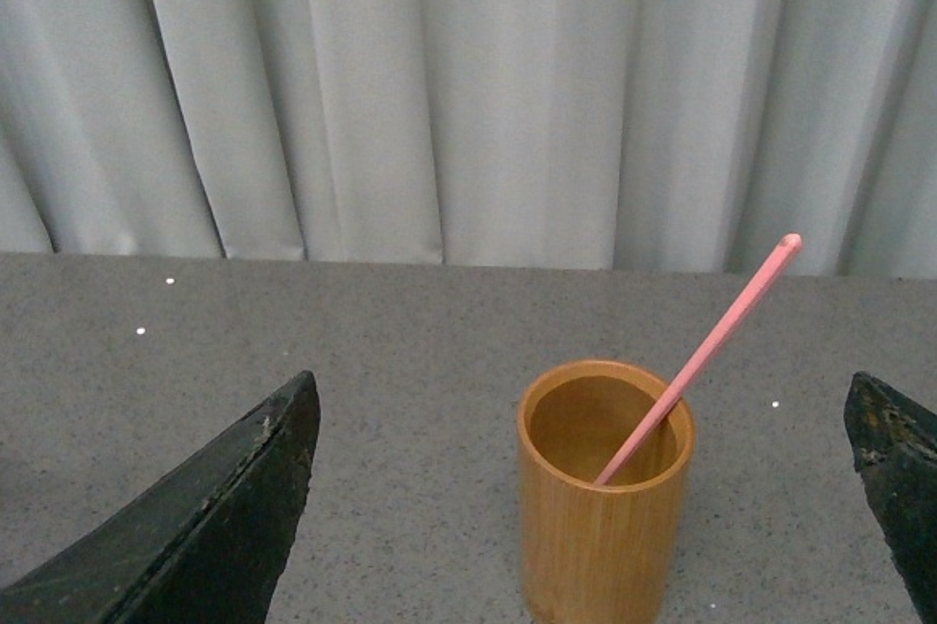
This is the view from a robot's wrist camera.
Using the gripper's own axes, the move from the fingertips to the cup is 2.8 cm right, 18.8 cm down and 10.5 cm forward.
